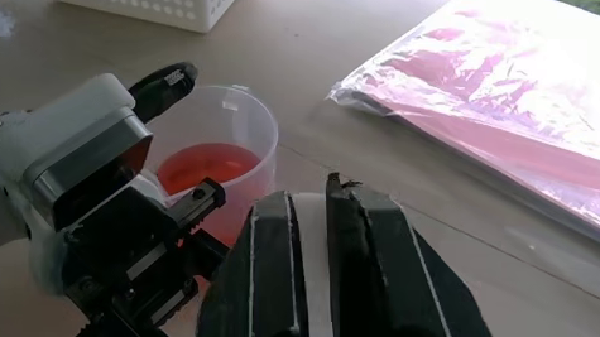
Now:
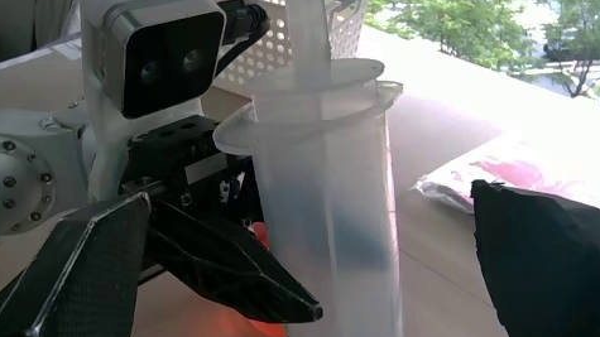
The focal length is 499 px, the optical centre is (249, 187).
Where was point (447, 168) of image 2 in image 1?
[360, 71]
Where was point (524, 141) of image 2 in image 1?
[434, 33]
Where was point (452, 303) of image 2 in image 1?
hidden
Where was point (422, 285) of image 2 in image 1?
hidden
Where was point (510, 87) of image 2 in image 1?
out of view
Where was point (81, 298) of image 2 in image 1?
on the gripper
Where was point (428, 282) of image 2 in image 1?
hidden
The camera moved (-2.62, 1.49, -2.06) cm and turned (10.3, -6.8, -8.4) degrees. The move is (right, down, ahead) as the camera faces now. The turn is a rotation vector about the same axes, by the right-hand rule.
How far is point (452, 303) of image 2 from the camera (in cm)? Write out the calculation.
Match in image 1: hidden, so can't triangulate
Depth by eye ≈ 39.2 cm
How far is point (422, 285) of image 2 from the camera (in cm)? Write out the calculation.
Match in image 1: hidden, so can't triangulate
Depth by eye ≈ 40.6 cm
